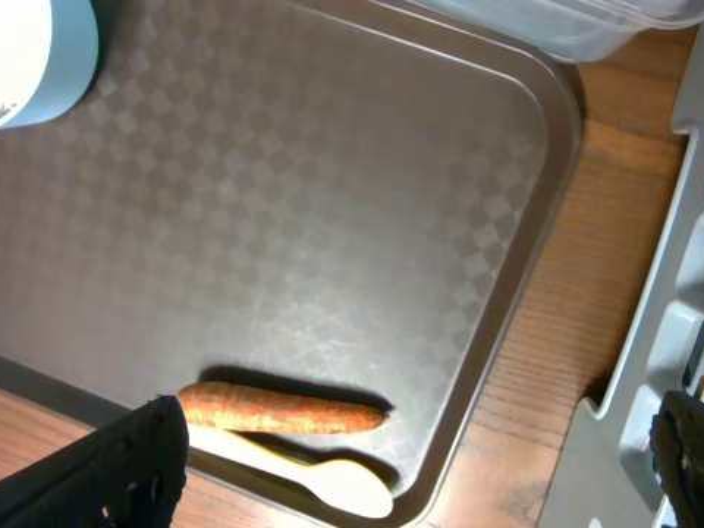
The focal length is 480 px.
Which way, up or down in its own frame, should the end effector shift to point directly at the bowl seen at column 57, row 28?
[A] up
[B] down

[A]

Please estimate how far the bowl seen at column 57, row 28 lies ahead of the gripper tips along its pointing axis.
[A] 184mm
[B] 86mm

[A]

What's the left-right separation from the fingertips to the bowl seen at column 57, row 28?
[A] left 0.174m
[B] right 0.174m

[A]

